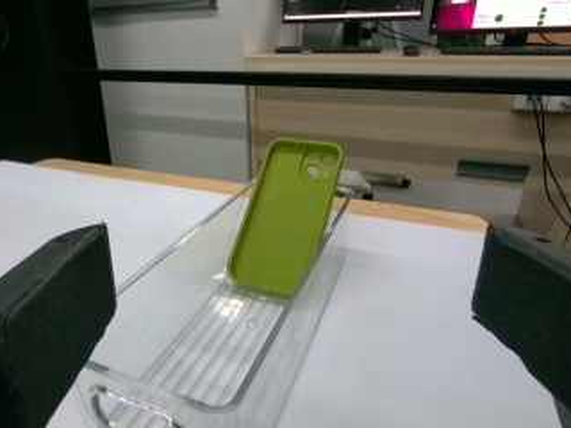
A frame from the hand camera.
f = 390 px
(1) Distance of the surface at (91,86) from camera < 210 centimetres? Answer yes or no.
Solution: Yes.
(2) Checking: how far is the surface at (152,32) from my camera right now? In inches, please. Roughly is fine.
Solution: 60 inches.
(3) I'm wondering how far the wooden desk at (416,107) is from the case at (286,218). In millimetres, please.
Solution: 1190 millimetres.
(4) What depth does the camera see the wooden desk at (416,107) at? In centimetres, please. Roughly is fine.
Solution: 139 centimetres.
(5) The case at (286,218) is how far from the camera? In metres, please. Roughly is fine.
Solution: 0.36 metres.
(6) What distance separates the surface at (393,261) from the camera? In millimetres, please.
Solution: 386 millimetres.
